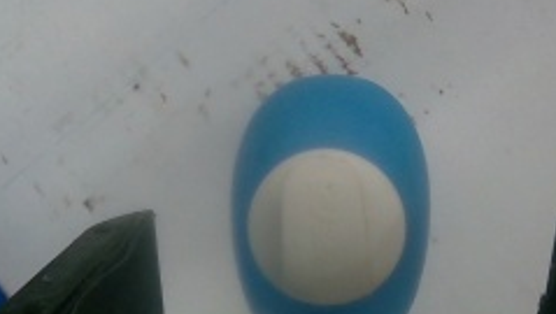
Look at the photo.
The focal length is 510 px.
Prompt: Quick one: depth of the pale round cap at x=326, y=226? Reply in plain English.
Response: That's 9.6 cm.

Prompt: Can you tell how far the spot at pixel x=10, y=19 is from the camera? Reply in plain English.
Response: The camera is 30.9 cm from the spot at pixel x=10, y=19.

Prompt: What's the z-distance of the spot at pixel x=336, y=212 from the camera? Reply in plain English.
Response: Somewhere near 9.5 cm.

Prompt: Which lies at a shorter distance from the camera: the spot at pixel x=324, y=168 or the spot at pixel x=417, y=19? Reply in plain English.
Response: That would be the spot at pixel x=324, y=168.

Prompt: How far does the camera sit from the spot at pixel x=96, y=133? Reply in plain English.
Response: Roughly 30.5 cm from the viewpoint.

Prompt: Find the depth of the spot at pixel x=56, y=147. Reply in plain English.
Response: I'd say 30.8 cm.

